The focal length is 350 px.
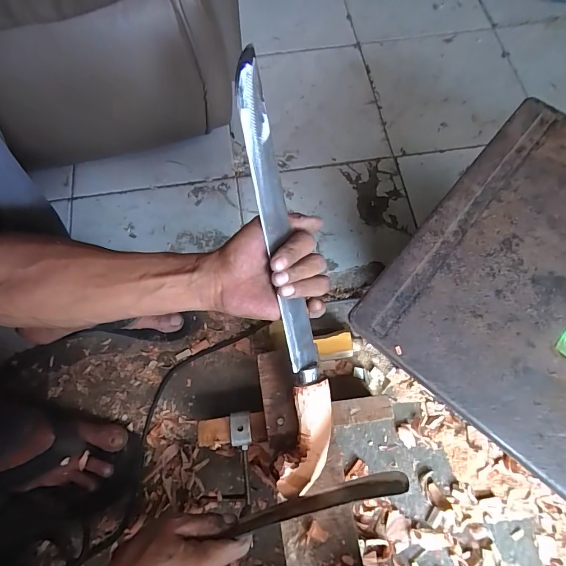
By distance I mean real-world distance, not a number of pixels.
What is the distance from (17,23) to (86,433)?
49.1 cm

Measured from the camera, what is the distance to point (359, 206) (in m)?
0.632

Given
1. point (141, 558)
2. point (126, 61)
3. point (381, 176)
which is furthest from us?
point (381, 176)

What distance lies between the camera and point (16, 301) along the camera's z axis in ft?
1.059

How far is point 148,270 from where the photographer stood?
34.2 centimetres

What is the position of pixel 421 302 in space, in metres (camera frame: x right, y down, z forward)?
(0.129, 0.018, 0.330)

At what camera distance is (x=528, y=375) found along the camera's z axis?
305mm

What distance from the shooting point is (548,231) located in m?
0.345

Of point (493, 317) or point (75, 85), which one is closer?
point (493, 317)

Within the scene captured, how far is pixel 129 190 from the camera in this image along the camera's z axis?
0.640 meters

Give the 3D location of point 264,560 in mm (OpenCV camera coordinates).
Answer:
(-24, 361, 462)

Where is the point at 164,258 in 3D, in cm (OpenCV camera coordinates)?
(-11.7, -2.4, 35.2)

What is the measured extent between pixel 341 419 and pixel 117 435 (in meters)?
0.311

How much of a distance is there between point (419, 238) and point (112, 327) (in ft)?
1.422

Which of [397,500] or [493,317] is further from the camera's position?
[397,500]

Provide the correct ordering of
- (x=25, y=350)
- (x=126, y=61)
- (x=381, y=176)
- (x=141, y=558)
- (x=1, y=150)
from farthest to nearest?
(x=381, y=176)
(x=25, y=350)
(x=126, y=61)
(x=1, y=150)
(x=141, y=558)

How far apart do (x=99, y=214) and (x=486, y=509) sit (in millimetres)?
755

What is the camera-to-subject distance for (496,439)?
29.2 cm

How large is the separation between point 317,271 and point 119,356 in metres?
0.376

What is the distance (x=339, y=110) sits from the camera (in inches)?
28.15

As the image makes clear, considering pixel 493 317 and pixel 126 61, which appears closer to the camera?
pixel 493 317

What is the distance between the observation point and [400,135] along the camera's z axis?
26.66 inches

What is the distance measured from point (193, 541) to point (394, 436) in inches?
11.90
